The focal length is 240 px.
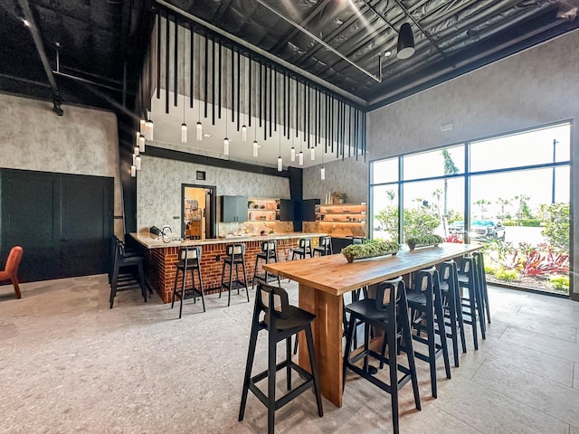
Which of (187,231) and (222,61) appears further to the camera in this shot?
(187,231)

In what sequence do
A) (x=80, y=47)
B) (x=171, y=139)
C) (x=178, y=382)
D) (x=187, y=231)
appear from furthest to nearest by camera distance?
(x=187, y=231) > (x=171, y=139) > (x=80, y=47) > (x=178, y=382)

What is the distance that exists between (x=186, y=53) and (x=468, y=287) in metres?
5.33

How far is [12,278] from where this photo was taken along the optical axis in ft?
13.9

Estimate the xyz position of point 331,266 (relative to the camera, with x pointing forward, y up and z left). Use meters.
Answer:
(2.39, -0.48, -0.41)

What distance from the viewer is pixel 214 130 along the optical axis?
5309mm

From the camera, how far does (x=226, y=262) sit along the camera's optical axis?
4352mm

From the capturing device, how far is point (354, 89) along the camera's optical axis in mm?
6359

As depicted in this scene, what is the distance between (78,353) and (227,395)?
1.82 meters

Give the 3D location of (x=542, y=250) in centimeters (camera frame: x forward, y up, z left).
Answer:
(460, -62, -477)

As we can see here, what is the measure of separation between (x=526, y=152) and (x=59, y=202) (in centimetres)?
991

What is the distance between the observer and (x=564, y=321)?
334 cm

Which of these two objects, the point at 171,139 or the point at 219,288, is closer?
the point at 219,288

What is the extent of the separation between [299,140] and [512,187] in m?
4.56

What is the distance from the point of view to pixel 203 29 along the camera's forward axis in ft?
13.2

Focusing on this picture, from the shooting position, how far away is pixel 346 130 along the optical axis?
6.69m

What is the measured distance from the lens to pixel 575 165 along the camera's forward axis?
418 cm

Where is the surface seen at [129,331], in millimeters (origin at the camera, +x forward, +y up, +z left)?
(3045, -1429, 1994)

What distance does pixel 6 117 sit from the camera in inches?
199

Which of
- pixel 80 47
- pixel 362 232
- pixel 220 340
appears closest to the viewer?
pixel 220 340

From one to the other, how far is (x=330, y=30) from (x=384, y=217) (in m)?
4.62

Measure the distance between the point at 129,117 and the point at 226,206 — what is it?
3325 mm

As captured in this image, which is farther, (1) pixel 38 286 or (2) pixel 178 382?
(1) pixel 38 286
